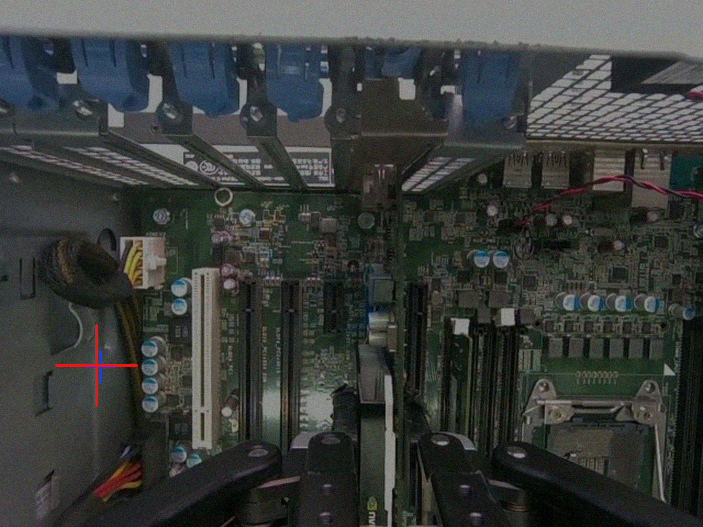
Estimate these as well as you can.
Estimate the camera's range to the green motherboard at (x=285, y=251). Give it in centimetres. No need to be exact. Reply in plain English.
The depth is 21 cm.
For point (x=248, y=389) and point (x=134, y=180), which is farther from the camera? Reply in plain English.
Looks like point (x=248, y=389).
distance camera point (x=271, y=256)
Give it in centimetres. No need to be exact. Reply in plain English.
Maybe 21 cm.
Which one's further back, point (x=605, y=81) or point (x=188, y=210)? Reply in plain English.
My answer is point (x=188, y=210).
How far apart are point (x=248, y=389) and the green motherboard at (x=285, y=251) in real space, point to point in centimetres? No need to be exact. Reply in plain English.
Estimated: 7 cm.
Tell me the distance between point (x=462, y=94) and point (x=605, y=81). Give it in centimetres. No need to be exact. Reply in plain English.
Just about 5 cm.
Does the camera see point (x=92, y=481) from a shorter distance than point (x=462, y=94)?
Nope.
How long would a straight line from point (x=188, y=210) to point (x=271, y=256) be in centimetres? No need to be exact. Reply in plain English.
5 cm
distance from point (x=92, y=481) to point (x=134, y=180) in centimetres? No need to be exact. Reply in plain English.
~13 cm
